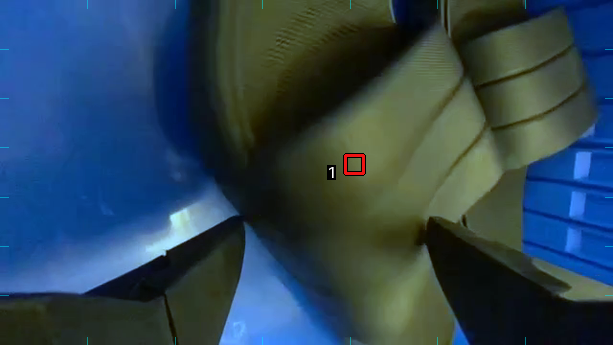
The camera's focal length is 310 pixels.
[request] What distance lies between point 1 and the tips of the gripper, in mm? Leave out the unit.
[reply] 27
